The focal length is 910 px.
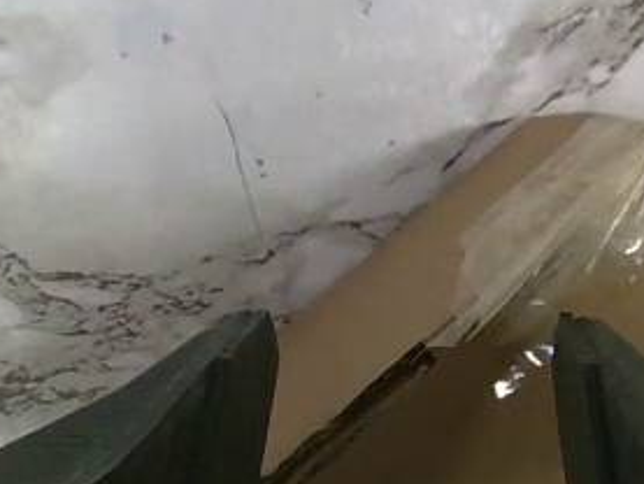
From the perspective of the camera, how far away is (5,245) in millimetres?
200

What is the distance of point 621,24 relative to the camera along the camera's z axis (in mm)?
218

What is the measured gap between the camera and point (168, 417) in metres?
0.10

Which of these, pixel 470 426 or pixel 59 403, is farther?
pixel 59 403

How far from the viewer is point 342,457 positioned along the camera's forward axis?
0.546 feet

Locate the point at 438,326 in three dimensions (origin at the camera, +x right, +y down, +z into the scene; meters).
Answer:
(0.020, 0.014, 0.152)

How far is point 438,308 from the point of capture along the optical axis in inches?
6.19

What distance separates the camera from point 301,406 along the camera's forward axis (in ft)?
0.55

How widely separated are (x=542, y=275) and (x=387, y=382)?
0.115 feet

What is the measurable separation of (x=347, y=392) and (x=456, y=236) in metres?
0.04

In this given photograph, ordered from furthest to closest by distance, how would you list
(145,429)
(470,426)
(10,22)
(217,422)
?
1. (10,22)
2. (470,426)
3. (217,422)
4. (145,429)

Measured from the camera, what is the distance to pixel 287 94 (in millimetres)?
206

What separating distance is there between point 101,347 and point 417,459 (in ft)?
0.25

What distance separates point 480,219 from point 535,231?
1.9 cm

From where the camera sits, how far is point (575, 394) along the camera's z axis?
0.13 meters

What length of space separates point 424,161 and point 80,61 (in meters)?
0.08

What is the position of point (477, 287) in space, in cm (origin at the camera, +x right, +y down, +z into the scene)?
(2.7, 0.8, 15.7)

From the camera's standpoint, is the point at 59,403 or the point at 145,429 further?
the point at 59,403

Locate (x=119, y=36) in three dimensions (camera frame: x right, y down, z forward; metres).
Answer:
(-0.042, -0.043, 0.198)

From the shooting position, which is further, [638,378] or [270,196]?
[270,196]

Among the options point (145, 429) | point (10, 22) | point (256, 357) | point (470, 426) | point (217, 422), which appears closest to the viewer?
point (145, 429)

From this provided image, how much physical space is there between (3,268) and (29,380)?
0.03 m

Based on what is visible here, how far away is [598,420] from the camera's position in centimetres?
11.2
